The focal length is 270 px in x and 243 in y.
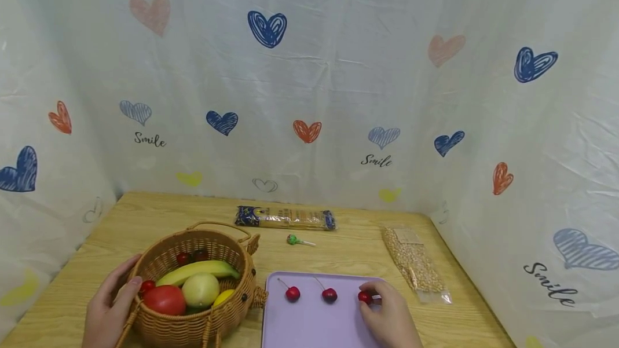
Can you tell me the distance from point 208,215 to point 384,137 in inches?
21.60

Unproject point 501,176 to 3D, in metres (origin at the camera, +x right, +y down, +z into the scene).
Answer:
(0.430, 0.005, 0.642)

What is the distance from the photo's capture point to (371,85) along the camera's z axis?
23.96 inches

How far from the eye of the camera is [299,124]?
661mm

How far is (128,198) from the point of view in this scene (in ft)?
2.511

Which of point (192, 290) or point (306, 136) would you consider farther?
point (306, 136)

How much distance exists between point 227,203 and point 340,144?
0.407 m

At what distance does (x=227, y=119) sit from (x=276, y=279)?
0.440 m

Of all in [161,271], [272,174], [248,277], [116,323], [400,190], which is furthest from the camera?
[400,190]

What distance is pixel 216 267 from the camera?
0.585 meters

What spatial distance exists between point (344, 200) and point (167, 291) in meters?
0.566

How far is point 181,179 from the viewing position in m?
0.787

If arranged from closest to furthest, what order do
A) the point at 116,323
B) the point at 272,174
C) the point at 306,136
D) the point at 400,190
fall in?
the point at 116,323, the point at 306,136, the point at 272,174, the point at 400,190

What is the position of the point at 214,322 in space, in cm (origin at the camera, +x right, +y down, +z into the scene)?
(-15.1, 26.2, 42.6)

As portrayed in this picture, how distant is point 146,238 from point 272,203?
0.362 meters

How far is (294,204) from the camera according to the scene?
87.4cm

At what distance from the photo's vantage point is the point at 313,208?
2.855ft

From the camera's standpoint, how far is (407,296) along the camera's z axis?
2.256 feet

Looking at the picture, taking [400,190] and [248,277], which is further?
[400,190]

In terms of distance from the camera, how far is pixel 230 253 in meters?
0.623

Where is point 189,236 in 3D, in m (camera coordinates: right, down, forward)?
(-0.260, 0.150, 0.566)

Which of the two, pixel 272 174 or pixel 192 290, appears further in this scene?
pixel 272 174

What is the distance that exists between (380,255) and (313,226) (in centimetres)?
20.6
